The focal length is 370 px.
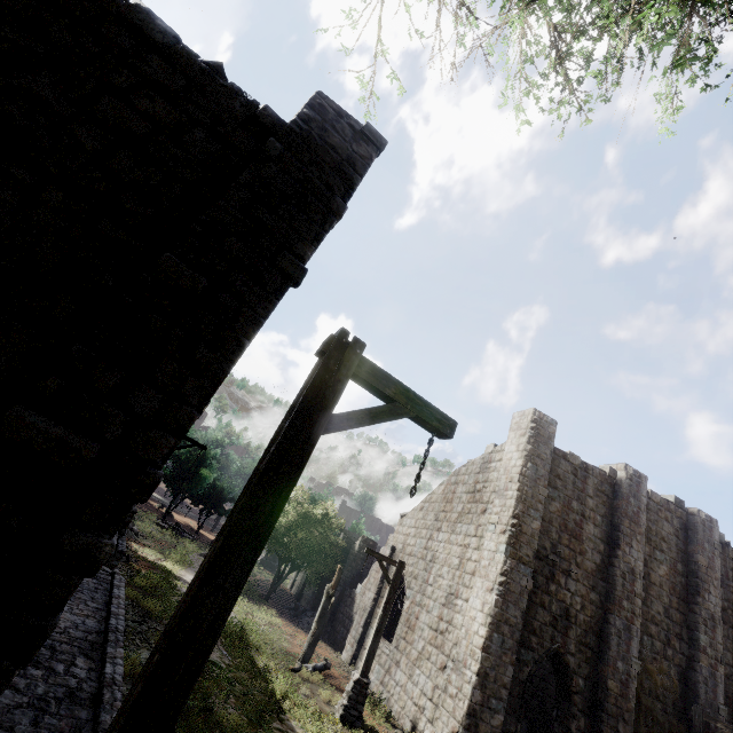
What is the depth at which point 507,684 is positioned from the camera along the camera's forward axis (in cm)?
1159

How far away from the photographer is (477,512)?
16031 mm

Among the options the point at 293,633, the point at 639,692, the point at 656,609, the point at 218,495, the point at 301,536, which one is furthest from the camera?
the point at 218,495

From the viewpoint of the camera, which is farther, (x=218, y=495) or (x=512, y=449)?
(x=218, y=495)

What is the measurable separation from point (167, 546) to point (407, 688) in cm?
2116

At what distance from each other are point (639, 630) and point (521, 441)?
25.8 feet

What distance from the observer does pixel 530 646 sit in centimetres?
1260

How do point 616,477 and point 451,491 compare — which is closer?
point 616,477

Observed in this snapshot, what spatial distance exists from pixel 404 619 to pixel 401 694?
9.18 ft

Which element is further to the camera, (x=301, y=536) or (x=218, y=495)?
(x=218, y=495)

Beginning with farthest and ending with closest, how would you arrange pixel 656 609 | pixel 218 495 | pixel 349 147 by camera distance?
pixel 218 495 > pixel 656 609 > pixel 349 147

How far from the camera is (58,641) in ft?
20.9

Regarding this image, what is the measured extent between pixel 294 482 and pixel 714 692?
68.8 feet

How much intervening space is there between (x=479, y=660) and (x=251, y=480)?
509 inches

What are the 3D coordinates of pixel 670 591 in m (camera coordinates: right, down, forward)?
(12.57, 9.31, 15.16)

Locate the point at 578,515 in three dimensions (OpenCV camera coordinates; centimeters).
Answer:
(865, 609, 1493)

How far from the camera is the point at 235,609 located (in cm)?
1806

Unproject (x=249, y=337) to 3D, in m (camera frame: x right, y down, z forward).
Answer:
(-1.40, -0.35, 4.36)

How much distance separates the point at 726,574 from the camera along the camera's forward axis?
16.5 metres

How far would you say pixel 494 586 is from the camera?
12586mm

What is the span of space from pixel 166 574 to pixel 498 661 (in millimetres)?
16670

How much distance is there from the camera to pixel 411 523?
68.5 feet

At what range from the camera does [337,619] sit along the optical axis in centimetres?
2314
